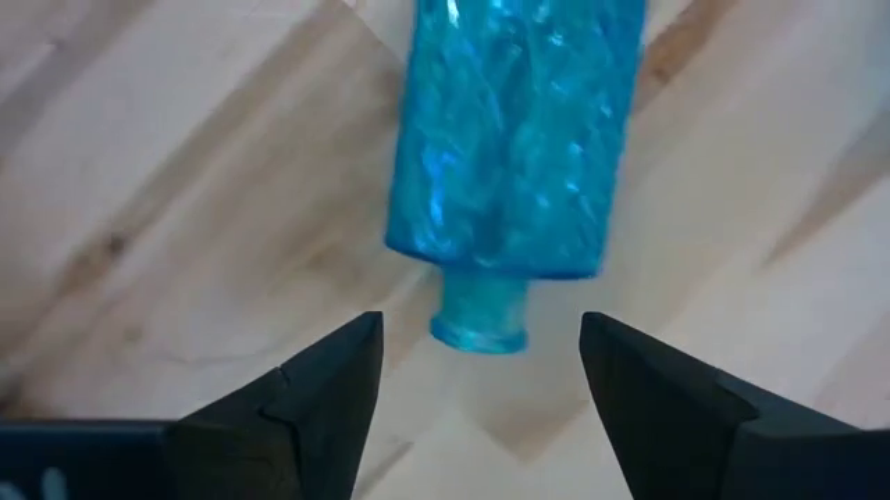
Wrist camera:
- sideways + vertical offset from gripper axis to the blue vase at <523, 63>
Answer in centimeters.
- Right: 0.8 cm; up: 6.2 cm.
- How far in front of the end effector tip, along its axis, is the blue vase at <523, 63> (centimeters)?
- About 2.2 cm.
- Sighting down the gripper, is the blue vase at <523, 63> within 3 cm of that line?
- No.
